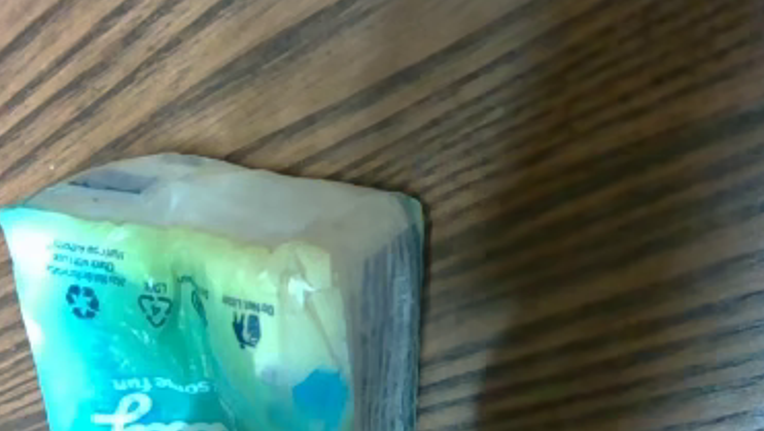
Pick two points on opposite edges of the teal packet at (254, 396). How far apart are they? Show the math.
True size ~ 5.5 cm
Opposite edges: (40, 386), (417, 404)
Size in pixels = sqrt((417 - 40)**2 + (404 - 386)**2) = 377 px
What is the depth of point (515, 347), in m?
0.10
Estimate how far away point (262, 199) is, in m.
0.09
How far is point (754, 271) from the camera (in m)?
0.08
